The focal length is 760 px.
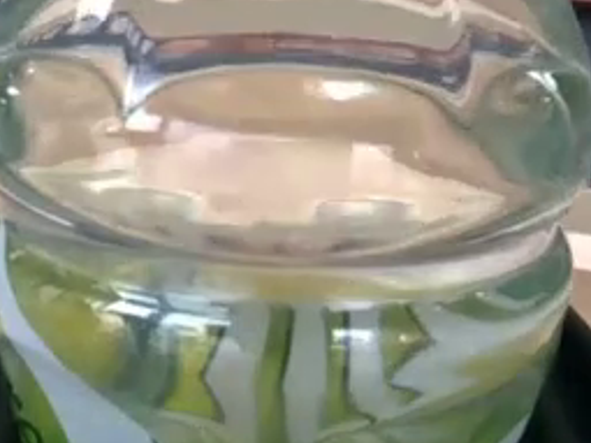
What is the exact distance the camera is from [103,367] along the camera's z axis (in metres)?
0.072

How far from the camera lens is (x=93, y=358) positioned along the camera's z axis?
0.072 metres

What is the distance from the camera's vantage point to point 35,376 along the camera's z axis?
0.245ft

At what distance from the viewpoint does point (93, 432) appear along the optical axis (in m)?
0.073
